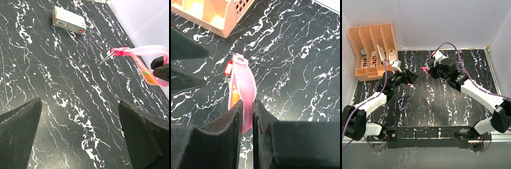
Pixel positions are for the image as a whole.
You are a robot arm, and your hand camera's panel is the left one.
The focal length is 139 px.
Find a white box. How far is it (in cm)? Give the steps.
Location: (68, 20)
Edges: (51, 14), (86, 26)
Span in pixels = sqrt((86 - 51)^2 + (26 - 14)^2) = 37 px
True span: about 12.0 cm
Depth = focal length * true span / span in pixels = 139 * 12.0 / 37 = 45.1 cm
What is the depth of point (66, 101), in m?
0.351
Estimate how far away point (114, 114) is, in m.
0.426
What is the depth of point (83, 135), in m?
0.338
